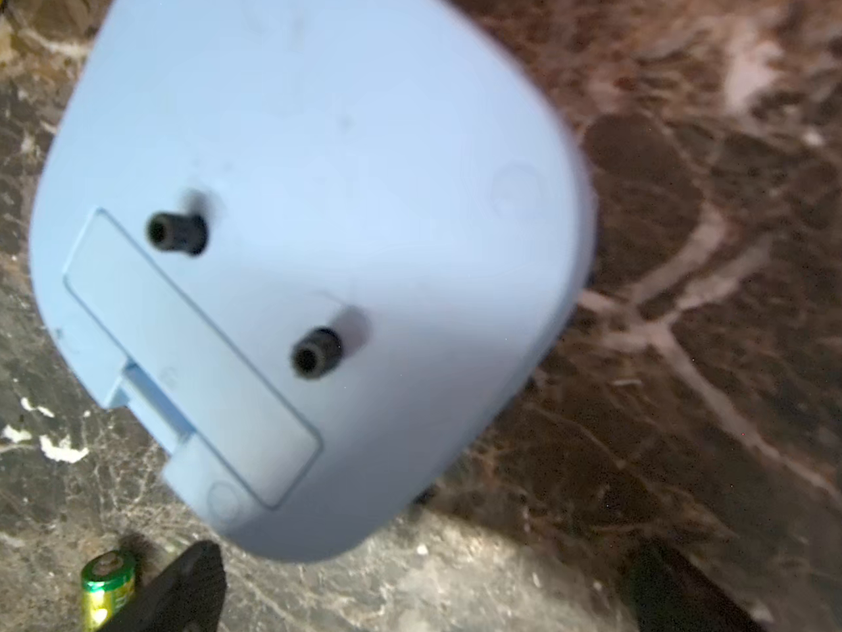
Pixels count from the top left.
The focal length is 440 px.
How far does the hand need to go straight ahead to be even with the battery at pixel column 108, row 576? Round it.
0.02 m
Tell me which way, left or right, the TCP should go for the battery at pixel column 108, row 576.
left
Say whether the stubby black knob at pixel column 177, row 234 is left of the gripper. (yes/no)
yes
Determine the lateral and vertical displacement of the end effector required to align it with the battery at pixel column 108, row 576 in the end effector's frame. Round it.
0.09 m left / 0.04 m down
